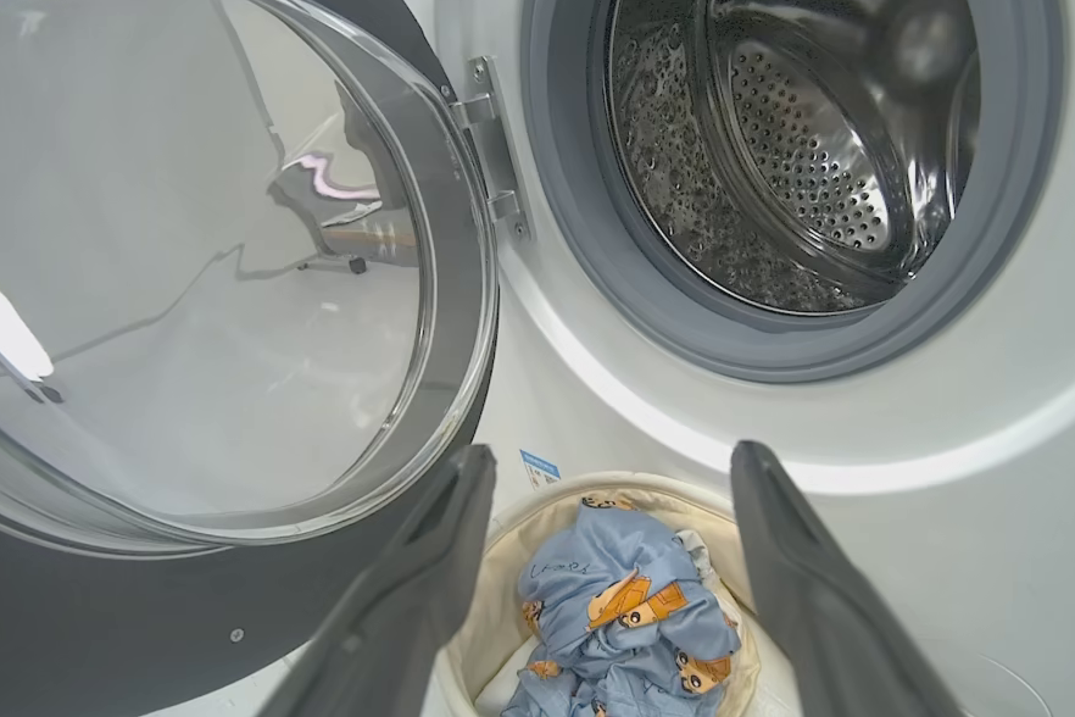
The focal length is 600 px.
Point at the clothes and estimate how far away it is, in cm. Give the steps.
Position in the image: (616, 632)
Endpoints: (536, 636), (737, 663)
Size in pixels = √((737 − 536)² + (663 − 636)²) = 203 px
Physical size ≈ 14.4 cm
Depth = focal length × physical size ÷ size in pixels = 600 × 14.4 ÷ 203 = 42.6 cm
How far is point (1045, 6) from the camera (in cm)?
22.5
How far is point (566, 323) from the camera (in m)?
0.530
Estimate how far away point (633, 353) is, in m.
0.496
